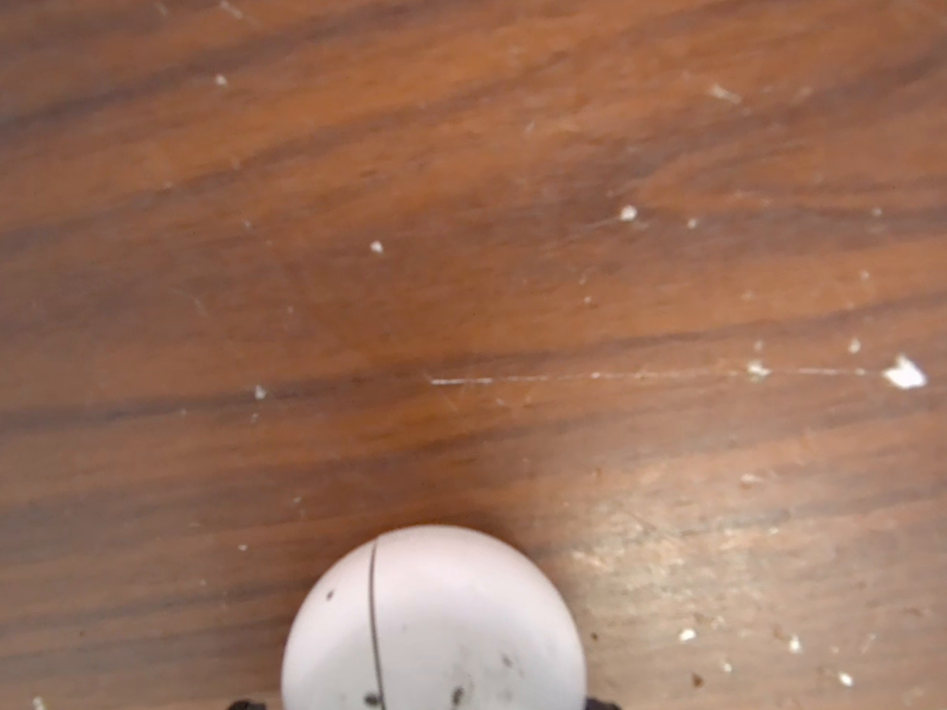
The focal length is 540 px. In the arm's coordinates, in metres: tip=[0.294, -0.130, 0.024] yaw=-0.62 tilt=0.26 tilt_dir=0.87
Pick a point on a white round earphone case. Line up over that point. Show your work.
White round earphone case: at (435, 678)
Spot straight below the gripper: (416, 706)
Offset right in the image ~ 0.002 m
Offset up in the image ~ 0.016 m
Image right, in the arm's axes = (cos(yaw), sin(yaw)) = (cos(-0.62), sin(-0.62)) = (0.814, -0.581)
Image up, in the arm's axes = (-sin(yaw), cos(yaw)) = (0.581, 0.814)
Move = offset right * image right + offset up * image up = 0.002 * (0.814, -0.581) + 0.016 * (0.581, 0.814) = (0.011, 0.012) m
Goal = tip + move = (0.294, -0.130) + (0.011, 0.012) = (0.305, -0.118) m
Distance to move = sqrt(0.011**2 + 0.012**2) = 0.016 m
Lined up before the move (within 0.02 m)? 0.016 < 0.02, so yes
